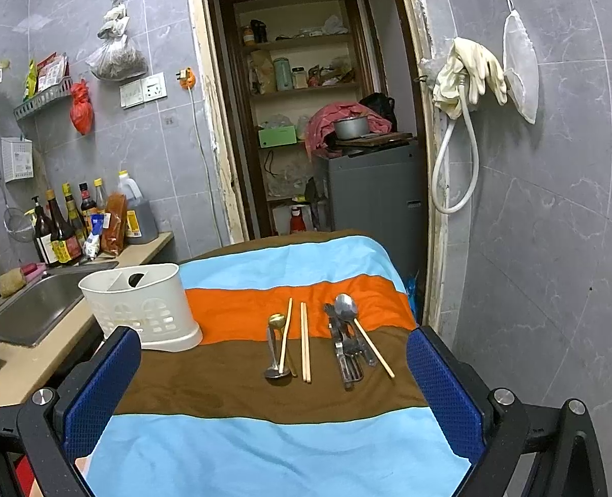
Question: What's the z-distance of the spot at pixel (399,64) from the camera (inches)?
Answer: 57.9 inches

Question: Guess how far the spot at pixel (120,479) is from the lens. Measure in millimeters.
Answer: 221 millimeters

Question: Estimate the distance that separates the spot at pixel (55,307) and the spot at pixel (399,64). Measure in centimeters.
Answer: 195.4 centimeters

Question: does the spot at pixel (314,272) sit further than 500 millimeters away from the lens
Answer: yep

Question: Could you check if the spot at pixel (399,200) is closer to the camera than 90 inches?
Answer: yep

